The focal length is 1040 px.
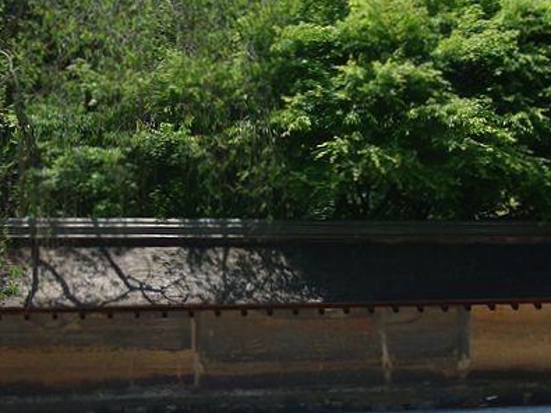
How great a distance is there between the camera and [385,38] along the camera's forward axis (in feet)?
52.6

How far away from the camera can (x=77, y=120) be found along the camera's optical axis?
1444 cm

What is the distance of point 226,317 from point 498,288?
14.1 ft

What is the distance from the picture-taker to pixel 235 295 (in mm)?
15043

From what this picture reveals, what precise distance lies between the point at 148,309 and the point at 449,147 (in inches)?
195

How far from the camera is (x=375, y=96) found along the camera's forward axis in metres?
15.5

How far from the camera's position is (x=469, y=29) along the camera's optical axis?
16.6 metres

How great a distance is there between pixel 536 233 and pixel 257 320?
5.12 m

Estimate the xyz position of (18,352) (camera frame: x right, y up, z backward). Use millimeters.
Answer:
(-3521, -2004, -14278)

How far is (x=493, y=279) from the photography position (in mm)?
15958

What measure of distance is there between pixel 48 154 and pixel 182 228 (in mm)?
2321

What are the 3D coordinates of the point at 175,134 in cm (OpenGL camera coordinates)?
(-159, 113, -1661)

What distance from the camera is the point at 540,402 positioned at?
50.3 ft

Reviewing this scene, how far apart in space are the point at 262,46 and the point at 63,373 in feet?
19.3

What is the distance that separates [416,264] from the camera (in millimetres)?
16162

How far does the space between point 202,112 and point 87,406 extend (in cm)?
489

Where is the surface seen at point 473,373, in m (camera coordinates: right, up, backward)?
(2.94, -2.48, -15.19)

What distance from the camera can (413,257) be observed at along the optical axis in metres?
16.3
